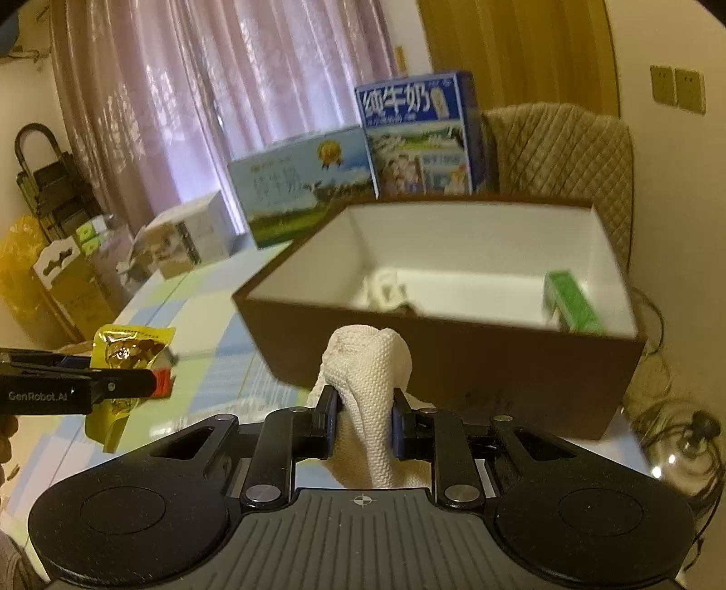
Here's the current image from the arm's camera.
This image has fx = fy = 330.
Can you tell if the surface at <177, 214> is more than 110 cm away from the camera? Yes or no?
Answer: no
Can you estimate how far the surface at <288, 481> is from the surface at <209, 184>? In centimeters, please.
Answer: 180.8 cm
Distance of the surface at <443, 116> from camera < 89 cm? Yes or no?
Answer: yes
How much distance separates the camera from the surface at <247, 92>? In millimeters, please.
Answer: 1277 mm
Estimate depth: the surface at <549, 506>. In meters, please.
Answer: 0.048 m
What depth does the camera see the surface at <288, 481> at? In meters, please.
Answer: 0.061 m
